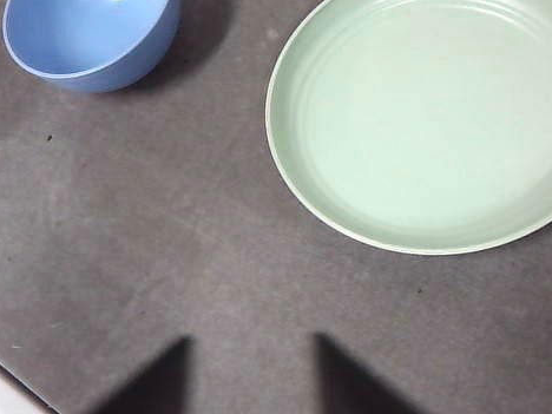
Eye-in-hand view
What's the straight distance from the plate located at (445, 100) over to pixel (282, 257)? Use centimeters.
14.2 centimeters.

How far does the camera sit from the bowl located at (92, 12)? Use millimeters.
431 millimeters.

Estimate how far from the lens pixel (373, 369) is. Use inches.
11.8 inches.

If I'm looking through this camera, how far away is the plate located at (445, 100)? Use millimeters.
342 millimeters.

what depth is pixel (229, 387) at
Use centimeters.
31.3 centimeters.

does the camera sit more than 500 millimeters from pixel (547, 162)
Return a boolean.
False

